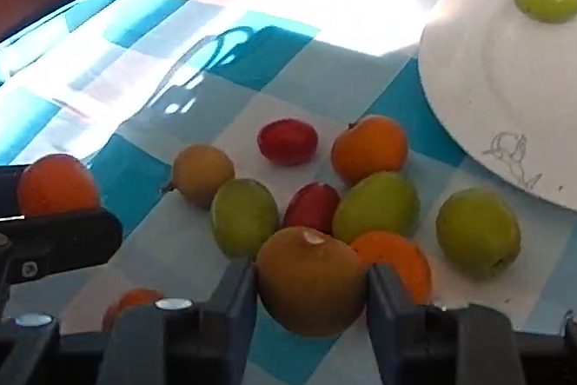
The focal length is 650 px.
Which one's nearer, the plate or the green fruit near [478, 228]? the green fruit
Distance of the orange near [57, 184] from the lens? 19.0 cm
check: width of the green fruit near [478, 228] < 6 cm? yes
